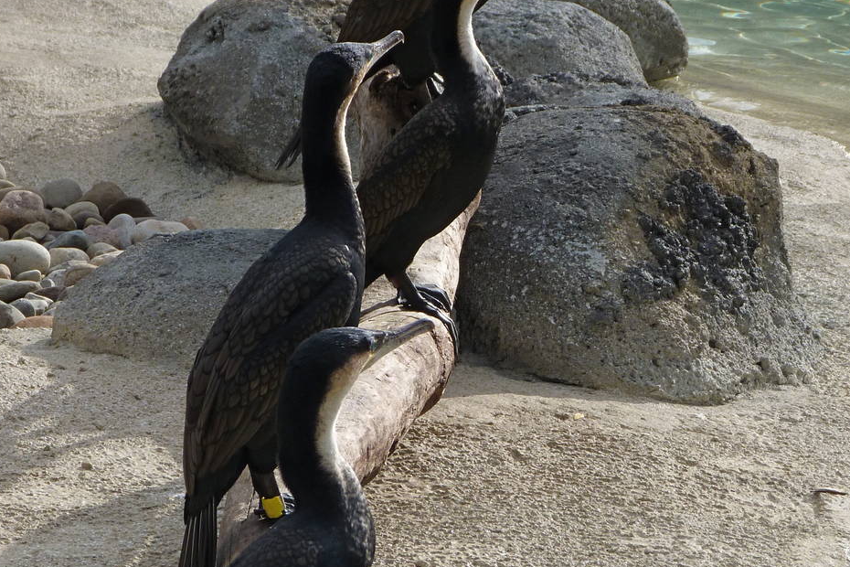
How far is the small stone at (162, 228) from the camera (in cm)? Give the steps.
Endpoints: (130, 239), (187, 226)
Physical size ~ 8.9 cm
Apparent size = sqrt((187 - 130)**2 + (239 - 226)**2) = 58 px
Focal length ~ 7140 px
Depth = focal length * physical size / apparent size = 7140 * 8.9 / 58 = 1095.6 cm
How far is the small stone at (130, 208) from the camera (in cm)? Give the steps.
Endpoints: (102, 214), (150, 208)
Physical size ~ 7.5 cm
Apparent size = sqrt((150 - 102)**2 + (214 - 208)**2) = 48 px
Depth = focal length * physical size / apparent size = 7140 * 7.5 / 48 = 1115.6 cm
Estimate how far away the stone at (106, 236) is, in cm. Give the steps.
Endpoints: (83, 232), (134, 226)
Physical size ~ 7.8 cm
Apparent size = sqrt((134 - 83)**2 + (232 - 226)**2) = 51 px
Depth = focal length * physical size / apparent size = 7140 * 7.8 / 51 = 1092.0 cm
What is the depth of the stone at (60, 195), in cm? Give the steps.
Endpoints: (39, 192), (82, 192)
Physical size ~ 6.9 cm
Apparent size = 82 - 39 = 43 px
Depth = focal length * physical size / apparent size = 7140 * 6.9 / 43 = 1145.7 cm
